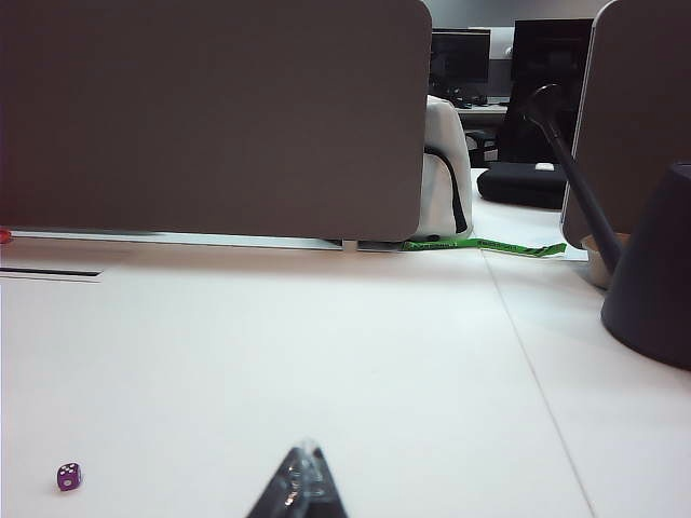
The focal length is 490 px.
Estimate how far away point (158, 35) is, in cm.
63.8
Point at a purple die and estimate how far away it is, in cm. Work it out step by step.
Location: (69, 477)
Endpoints: (69, 463), (69, 490)
Span in pixels = 490 - 463 = 27 px
Actual span ~ 1.7 cm
Depth = focal length * actual span / span in pixels = 490 * 1.7 / 27 = 30.9 cm
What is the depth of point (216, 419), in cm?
38.5
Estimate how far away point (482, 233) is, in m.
0.838
